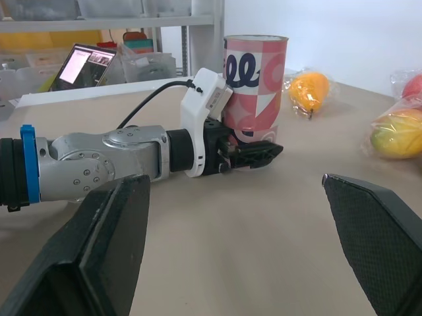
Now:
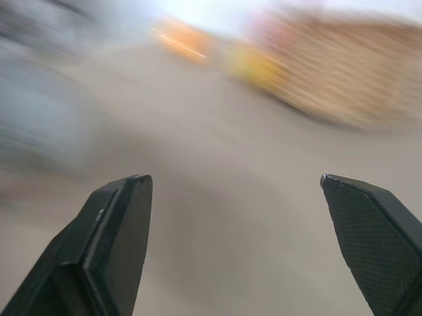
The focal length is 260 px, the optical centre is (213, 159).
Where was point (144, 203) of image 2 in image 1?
on the gripper
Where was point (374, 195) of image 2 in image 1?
on the gripper
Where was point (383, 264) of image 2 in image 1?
on the gripper
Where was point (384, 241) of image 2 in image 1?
on the gripper
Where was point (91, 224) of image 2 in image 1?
on the gripper
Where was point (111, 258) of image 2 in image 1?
on the gripper
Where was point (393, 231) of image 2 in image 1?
on the gripper
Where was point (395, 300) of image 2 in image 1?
on the gripper
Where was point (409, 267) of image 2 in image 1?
on the gripper
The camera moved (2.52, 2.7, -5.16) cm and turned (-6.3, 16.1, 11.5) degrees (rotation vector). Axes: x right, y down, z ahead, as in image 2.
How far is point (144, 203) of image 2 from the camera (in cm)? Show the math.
In image 1: it moves with the camera, so can't triangulate
Depth ≈ 9.1 cm
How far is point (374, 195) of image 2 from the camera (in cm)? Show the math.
In image 1: it moves with the camera, so can't triangulate
Depth ≈ 7.3 cm
